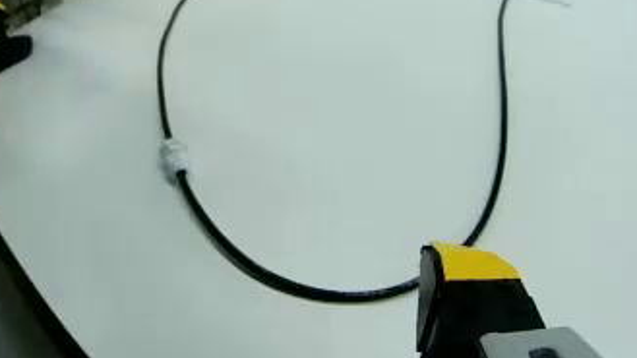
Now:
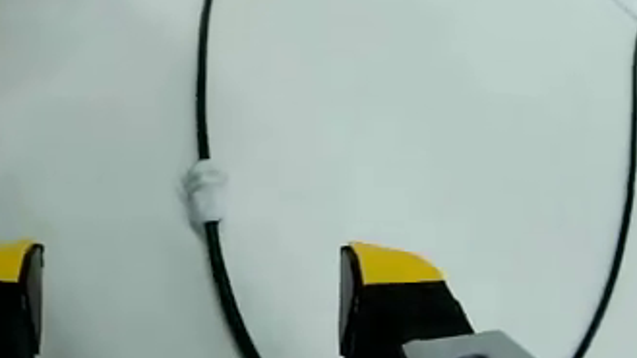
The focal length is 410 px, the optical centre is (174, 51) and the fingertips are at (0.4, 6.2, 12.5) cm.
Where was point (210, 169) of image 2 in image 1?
[174, 142]
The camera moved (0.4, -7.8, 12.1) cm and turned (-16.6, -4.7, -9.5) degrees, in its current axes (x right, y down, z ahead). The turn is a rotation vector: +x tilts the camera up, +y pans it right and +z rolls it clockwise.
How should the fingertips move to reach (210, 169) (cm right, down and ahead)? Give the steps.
In image 1: (174, 142)
Lens distortion: small
With the camera's turn undone = (174, 142) rotated by (16.6, 4.7, 9.5) degrees = (202, 24)
Shift in y = 24 - 169 = -145 px
Pixels from centre = 24 - 51 = -27 px
Depth = (focal length × move down - pixels from centre × move ahead) / shift = (410 × (-7.8) - (-27) × 12.1) / (-145) = (-3198 - (-326.7)) / (-145) = -2871.3 / (-145) = 19.8 cm
Right of the camera ≈ 1.8 cm
Down from the camera ≈ 5.9 cm
From the fingertips = (right, down, depth) - fingertips = (1.8, 5.9, 19.8) - (0.4, 6.2, 12.5) = (1.4, -0.3, 7.3) cm
Between the fingers? no
